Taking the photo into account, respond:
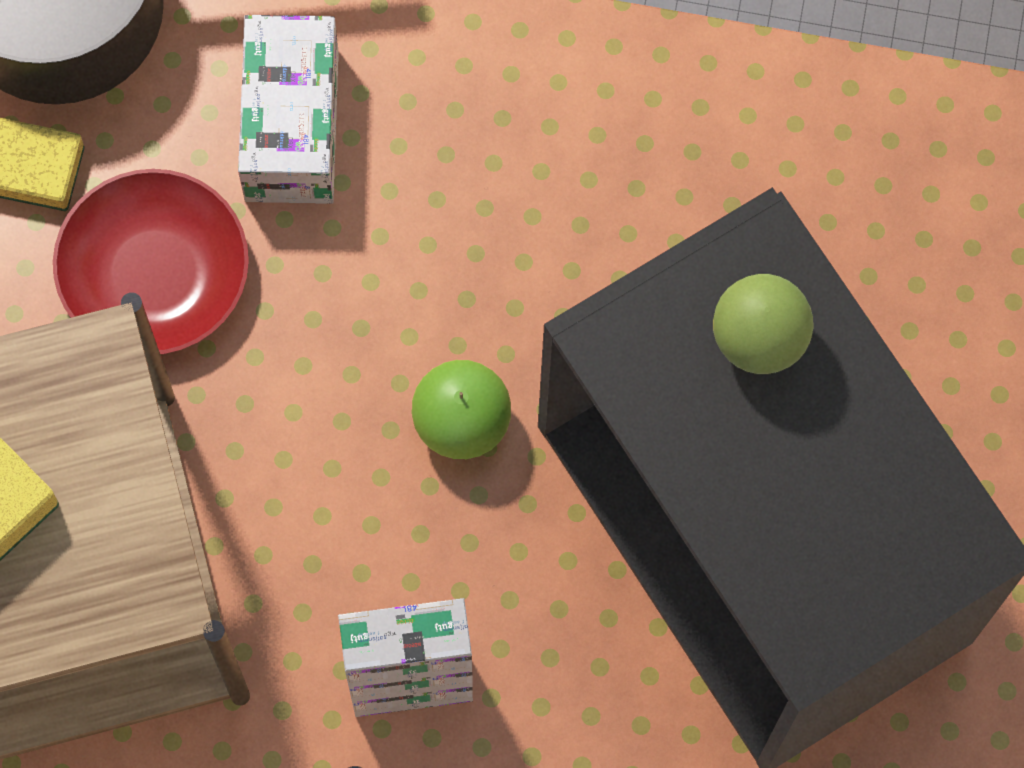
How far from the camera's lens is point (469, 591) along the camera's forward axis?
2.40m

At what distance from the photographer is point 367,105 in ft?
8.21

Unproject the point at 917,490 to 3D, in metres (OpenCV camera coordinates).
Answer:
(0.271, 0.071, 2.144)

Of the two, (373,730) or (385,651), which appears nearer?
(385,651)

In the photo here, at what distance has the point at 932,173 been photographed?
2490 millimetres

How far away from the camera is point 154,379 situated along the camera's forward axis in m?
2.36

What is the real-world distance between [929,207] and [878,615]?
471mm

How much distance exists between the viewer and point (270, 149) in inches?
95.10

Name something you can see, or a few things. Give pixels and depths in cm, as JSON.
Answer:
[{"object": "ball", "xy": [763, 324], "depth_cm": 210.6}]

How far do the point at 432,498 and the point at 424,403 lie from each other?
0.08 meters

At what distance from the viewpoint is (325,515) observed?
2412 mm

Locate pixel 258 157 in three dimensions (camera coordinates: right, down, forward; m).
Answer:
(-0.191, -0.170, 2.414)

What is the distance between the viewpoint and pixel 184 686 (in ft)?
7.74

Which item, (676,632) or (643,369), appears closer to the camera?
(643,369)

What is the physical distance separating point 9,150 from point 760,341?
2.194 ft

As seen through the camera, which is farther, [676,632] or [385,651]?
[676,632]

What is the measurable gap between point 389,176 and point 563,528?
310 mm

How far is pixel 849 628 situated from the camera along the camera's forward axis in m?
2.12
